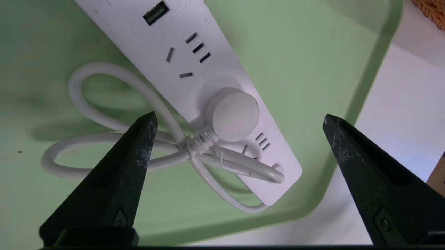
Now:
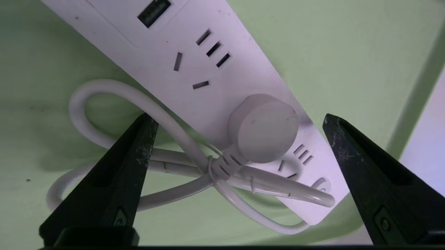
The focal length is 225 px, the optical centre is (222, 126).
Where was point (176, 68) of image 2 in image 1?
[167, 60]
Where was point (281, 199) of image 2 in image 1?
[243, 177]
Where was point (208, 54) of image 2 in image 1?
[193, 51]
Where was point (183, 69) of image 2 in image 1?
[173, 61]
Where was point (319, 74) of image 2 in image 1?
[278, 76]
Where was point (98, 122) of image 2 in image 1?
[92, 100]
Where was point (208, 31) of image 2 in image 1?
[195, 33]
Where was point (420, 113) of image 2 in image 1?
[356, 115]
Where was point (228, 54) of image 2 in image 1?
[209, 53]
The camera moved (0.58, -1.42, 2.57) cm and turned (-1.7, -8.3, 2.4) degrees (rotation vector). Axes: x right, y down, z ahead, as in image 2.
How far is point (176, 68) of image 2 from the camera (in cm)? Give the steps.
Match in image 1: (167, 60)
Lens distortion: small
With the camera's turn undone = (167, 60) rotated by (1.7, 8.3, -2.4) degrees = (197, 56)
Shift in x = 197 − 176 = 21 px
Pixels from centre = 197 − 222 = -25 px
Depth = (focal length × move right − pixels from centre × move ahead) ÷ shift = (225 × 0.58 − (-25) × 2.57) ÷ 21 = (130.5 − (-64.25)) ÷ 21 = 194.75 ÷ 21 = 9.3 cm
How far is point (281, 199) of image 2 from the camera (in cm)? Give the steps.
Match in image 1: (243, 177)
Lens distortion: small
With the camera's turn undone = (243, 177) rotated by (1.7, 8.3, -2.4) degrees = (278, 170)
Shift in y = 170 − 199 = -29 px
Pixels from centre = 170 − 126 = 44 px
Depth = (focal length × move down − pixels from centre × move ahead) ÷ shift = (225 × (-1.42) − 44 × 2.57) ÷ (-29) = (-319.5 − 113.08) ÷ (-29) = -432.58 ÷ (-29) = 14.9 cm
